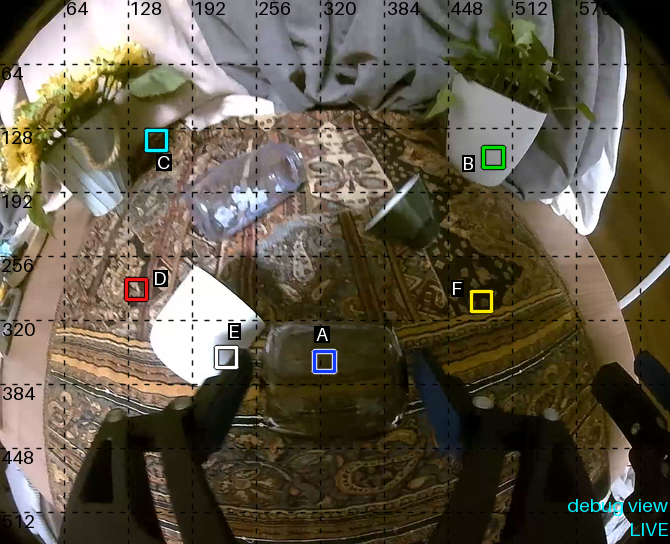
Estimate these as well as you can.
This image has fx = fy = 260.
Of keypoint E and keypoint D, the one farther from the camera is keypoint D.
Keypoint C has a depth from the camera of 34.0 cm.
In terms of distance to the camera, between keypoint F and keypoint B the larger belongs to keypoint B.
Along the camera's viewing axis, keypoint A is 10.0 cm out.
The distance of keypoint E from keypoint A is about 8.6 cm.
